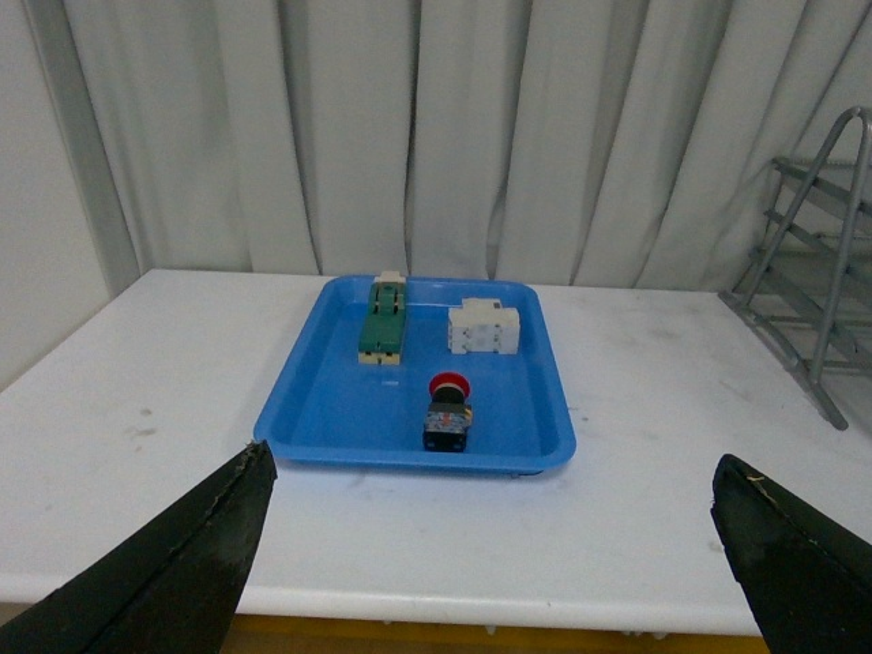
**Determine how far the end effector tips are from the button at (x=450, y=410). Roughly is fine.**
Approximately 37 cm.

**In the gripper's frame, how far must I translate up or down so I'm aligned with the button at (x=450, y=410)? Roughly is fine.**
22 cm down.

